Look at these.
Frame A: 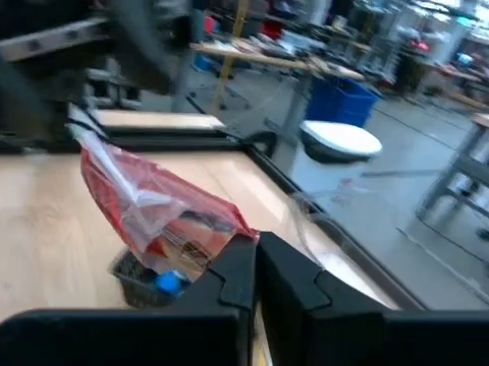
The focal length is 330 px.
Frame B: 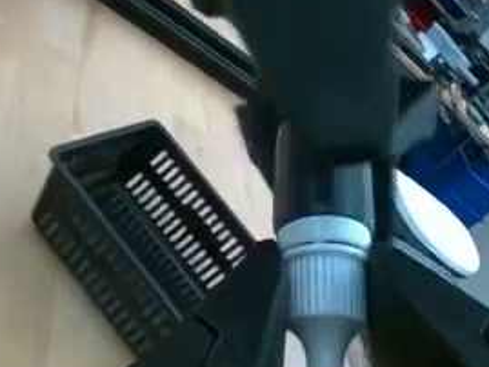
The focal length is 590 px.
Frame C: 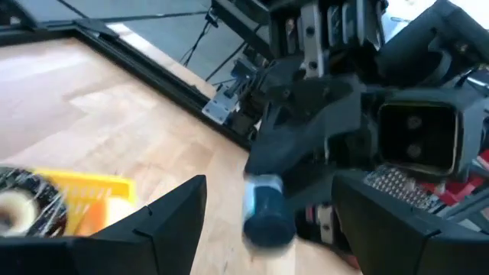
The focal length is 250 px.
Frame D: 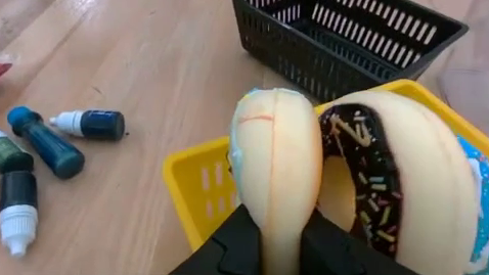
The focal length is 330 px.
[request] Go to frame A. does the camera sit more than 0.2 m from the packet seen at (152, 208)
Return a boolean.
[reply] false
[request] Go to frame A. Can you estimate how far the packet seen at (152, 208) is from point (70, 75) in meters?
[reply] 0.133 m
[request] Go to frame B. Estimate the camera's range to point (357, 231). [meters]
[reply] 0.103 m
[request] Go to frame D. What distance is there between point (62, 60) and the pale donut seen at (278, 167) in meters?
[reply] 0.297 m
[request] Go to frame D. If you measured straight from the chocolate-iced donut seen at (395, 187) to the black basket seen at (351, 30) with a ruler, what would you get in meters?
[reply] 0.253 m
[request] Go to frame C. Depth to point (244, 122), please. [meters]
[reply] 0.494 m
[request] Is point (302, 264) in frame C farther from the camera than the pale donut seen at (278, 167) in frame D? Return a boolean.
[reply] true
